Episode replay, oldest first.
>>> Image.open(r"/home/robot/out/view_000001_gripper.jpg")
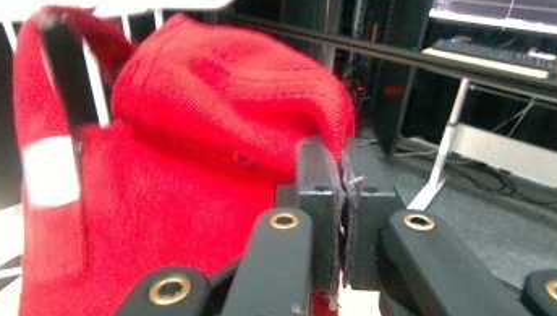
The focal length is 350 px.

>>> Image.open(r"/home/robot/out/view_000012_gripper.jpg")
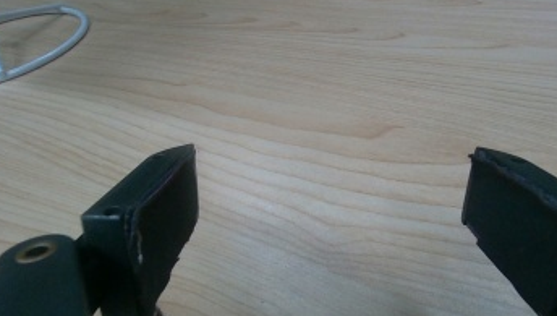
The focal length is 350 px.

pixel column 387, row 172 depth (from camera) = 16 cm.
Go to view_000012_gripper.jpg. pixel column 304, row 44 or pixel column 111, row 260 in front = Pixel column 111, row 260.
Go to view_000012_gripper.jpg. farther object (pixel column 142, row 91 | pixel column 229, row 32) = Pixel column 229, row 32.
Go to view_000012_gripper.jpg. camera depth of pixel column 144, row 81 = 24 cm.
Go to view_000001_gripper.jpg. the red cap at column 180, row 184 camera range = 15 cm.
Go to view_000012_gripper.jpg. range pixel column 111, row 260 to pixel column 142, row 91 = 18 cm.
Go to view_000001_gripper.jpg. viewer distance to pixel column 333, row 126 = 12 cm.
